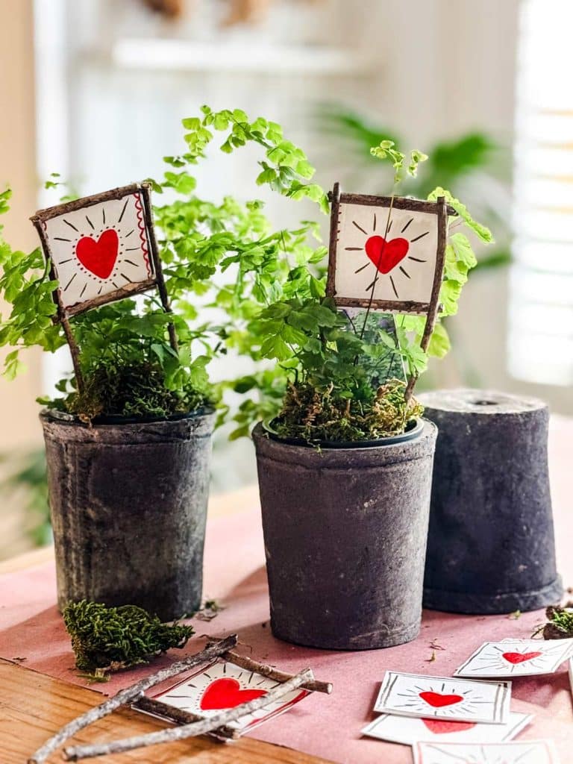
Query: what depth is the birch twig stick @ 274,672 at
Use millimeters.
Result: 886 millimeters.
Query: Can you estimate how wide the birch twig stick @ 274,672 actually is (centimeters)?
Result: 0.6 centimeters.
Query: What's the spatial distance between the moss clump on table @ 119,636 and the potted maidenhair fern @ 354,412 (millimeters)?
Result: 187 millimeters.
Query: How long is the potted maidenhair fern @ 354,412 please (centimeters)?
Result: 29.7 centimeters.
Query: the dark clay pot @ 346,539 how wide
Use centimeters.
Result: 11.8 centimeters.
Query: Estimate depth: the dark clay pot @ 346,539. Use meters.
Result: 0.919 meters.
